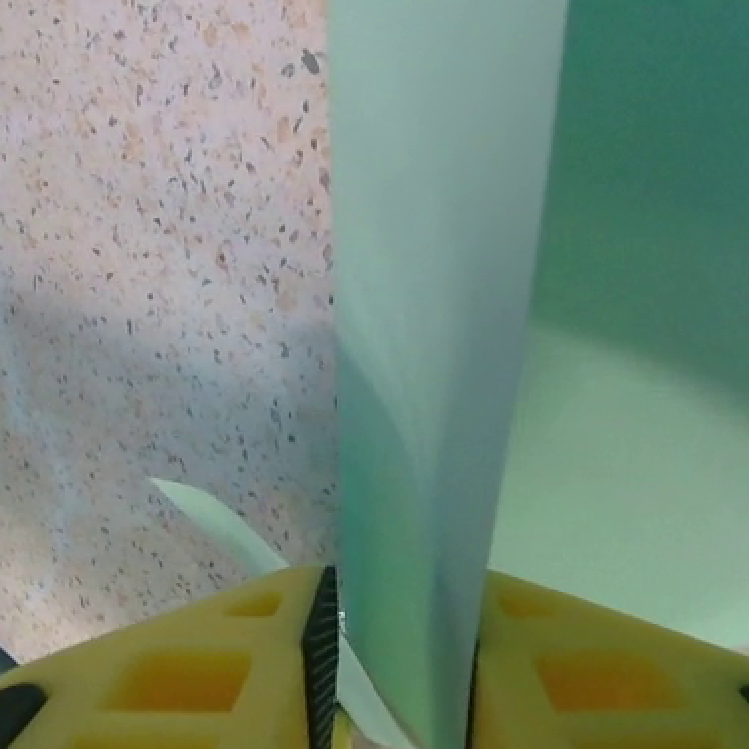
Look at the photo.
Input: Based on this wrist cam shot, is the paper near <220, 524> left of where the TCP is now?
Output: yep
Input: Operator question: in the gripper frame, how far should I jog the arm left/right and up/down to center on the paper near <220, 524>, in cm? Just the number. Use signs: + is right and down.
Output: -4.3, 6.9
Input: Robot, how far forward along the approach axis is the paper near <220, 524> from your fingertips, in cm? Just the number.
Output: 9.2
